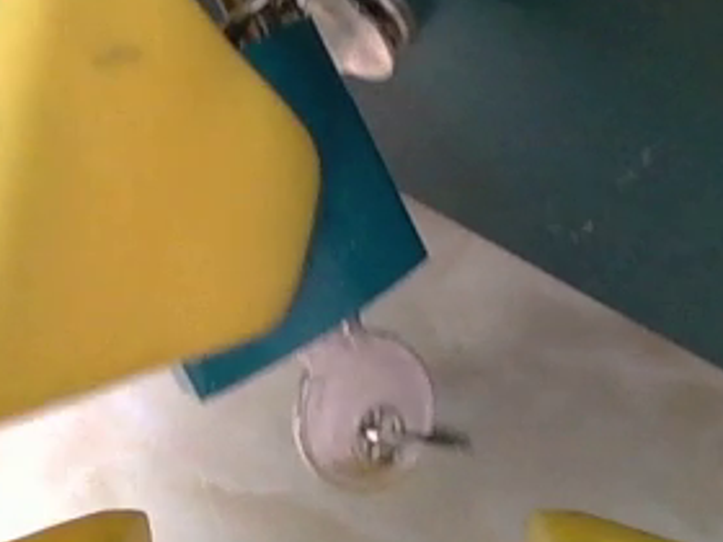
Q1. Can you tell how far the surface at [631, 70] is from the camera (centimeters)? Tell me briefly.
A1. The z-distance from the camera to the surface at [631, 70] is 7.7 centimeters.

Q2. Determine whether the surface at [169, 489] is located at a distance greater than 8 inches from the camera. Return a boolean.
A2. False

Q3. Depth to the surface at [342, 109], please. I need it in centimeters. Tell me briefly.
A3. The camera sees the surface at [342, 109] at a depth of 8.6 centimeters.

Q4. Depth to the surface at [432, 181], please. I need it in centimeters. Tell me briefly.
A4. From the lens, the surface at [432, 181] is about 12.7 centimeters away.

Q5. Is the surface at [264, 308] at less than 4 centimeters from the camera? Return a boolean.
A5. False

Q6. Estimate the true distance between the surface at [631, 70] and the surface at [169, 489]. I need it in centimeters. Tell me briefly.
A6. The distance from the surface at [631, 70] to the surface at [169, 489] is 9.1 centimeters.

